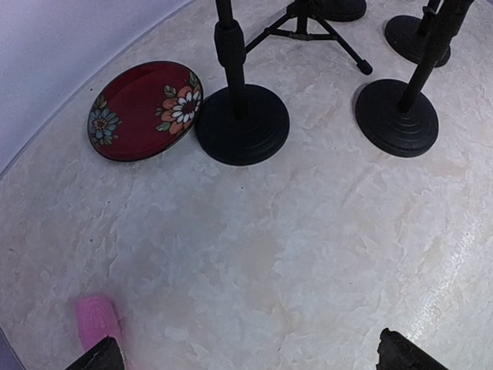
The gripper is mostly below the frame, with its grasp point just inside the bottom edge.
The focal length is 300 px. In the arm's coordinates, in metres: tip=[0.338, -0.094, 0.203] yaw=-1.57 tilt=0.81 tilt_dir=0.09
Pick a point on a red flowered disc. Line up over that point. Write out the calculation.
Red flowered disc: at (148, 107)
Spot straight below the gripper: (267, 326)
Gap right in the image ≈ -0.144 m
Gap up in the image ≈ 0.262 m
Image right, in the arm's axes = (cos(yaw), sin(yaw)) = (cos(-1.57), sin(-1.57)) = (0.001, -1.000)
Image up, in the arm's axes = (-sin(yaw), cos(yaw)) = (1.000, 0.001)
Move = gap right × image right + gap up × image up = -0.144 × (0.001, -1.000) + 0.262 × (1.000, 0.001) = (0.262, 0.144) m
Goal = tip + move = (0.338, -0.094) + (0.262, 0.144) = (0.600, 0.050) m
Length of the move = √(0.262² + 0.144²) = 0.299 m
Lined up before moving (within 0.02 m)? 0.299 ≥ 0.02, so no
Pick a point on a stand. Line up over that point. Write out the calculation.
Stand: at (396, 117)
Spot straight below the gripper: (267, 326)
Gap right in the image ≈ 0.164 m
Gap up in the image ≈ 0.220 m
Image right, in the arm's axes = (cos(yaw), sin(yaw)) = (cos(-1.57), sin(-1.57)) = (0.001, -1.000)
Image up, in the arm's axes = (-sin(yaw), cos(yaw)) = (1.000, 0.001)
Move = gap right × image right + gap up × image up = 0.164 × (0.001, -1.000) + 0.220 × (1.000, 0.001) = (0.220, -0.164) m
Goal = tip + move = (0.338, -0.094) + (0.220, -0.164) = (0.558, -0.258) m
Length of the move = √(0.220² + (-0.164)²) = 0.274 m
Lined up before moving (within 0.02 m)? 0.274 ≥ 0.02, so no
